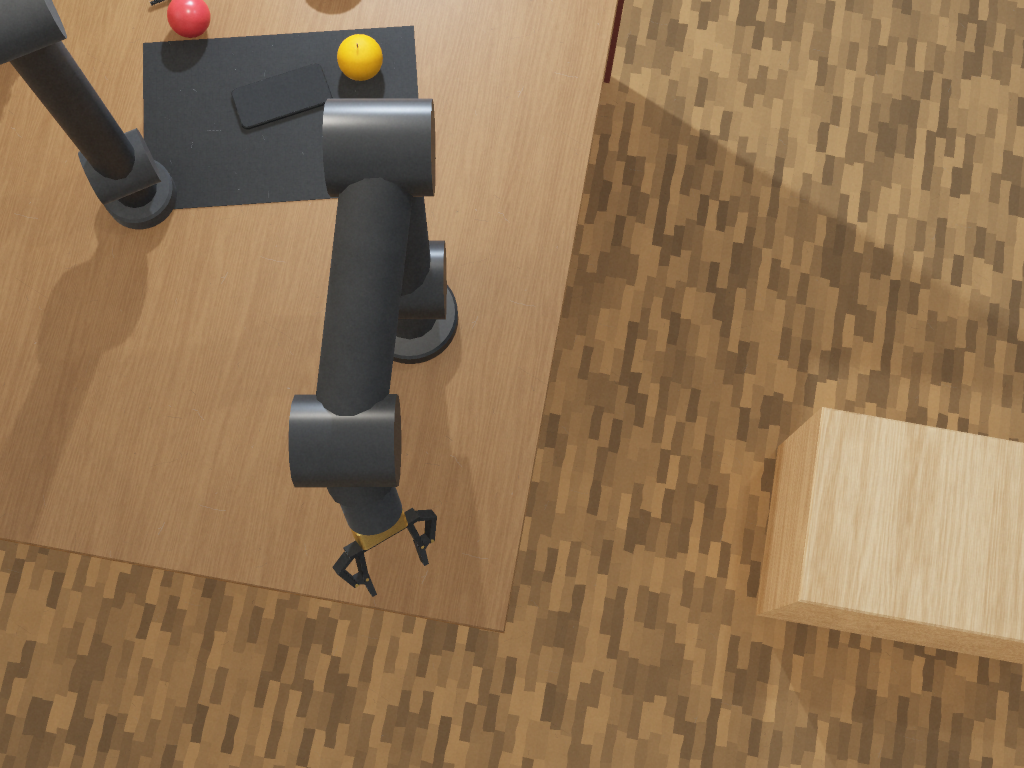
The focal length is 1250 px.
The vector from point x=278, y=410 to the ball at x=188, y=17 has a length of 0.63 m.
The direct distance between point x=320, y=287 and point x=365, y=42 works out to 0.39 m.
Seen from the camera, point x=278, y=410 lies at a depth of 1.85 m.
